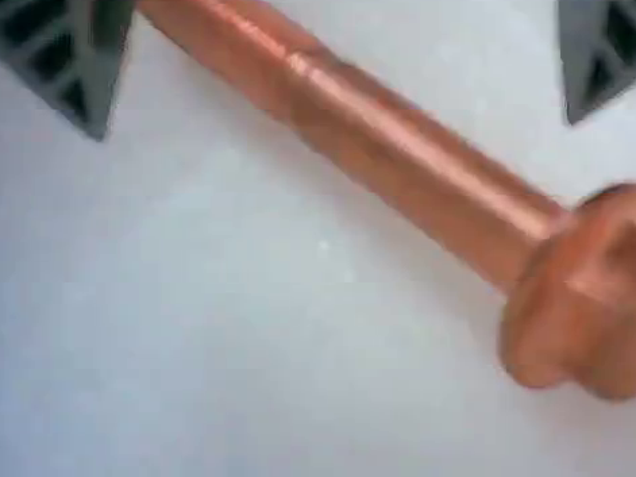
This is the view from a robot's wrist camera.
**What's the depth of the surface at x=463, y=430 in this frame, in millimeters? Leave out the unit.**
181

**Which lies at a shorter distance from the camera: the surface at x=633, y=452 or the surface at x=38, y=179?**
surface at x=38, y=179

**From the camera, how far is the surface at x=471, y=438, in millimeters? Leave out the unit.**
182

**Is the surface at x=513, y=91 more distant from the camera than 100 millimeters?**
Yes.

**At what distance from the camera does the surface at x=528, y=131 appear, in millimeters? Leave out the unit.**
145

